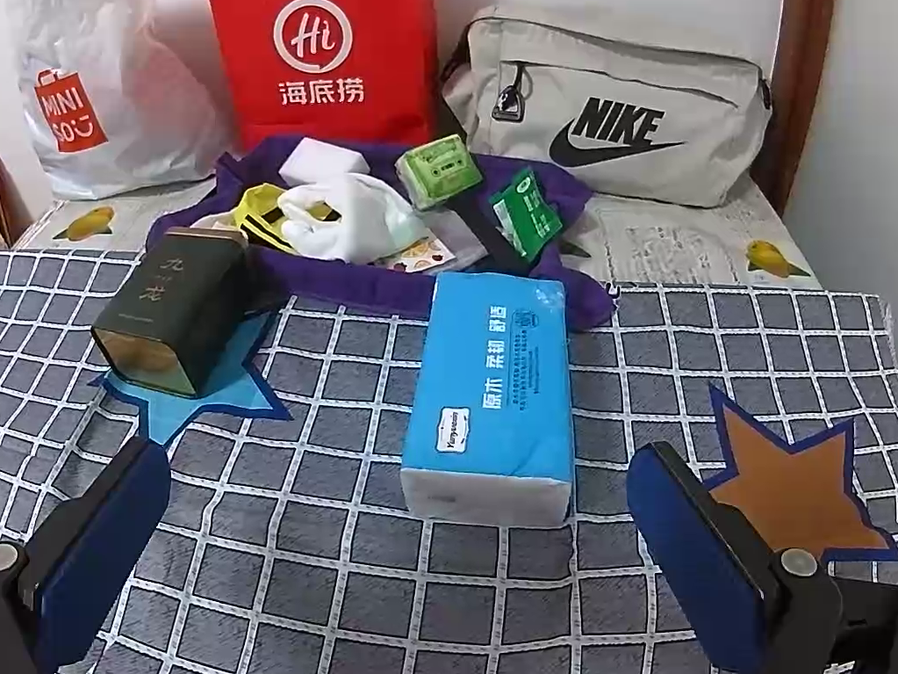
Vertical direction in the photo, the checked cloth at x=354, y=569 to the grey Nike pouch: up.
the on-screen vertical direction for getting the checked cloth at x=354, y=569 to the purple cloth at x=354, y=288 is up
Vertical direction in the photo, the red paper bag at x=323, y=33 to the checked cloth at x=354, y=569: down.
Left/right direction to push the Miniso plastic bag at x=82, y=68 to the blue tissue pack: right.
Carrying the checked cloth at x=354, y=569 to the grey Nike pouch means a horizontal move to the right in the frame.
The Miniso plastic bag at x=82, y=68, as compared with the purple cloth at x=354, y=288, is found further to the left in the image.
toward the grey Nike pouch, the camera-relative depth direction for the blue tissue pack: farther
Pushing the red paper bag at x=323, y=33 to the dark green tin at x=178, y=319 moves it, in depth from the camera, closer
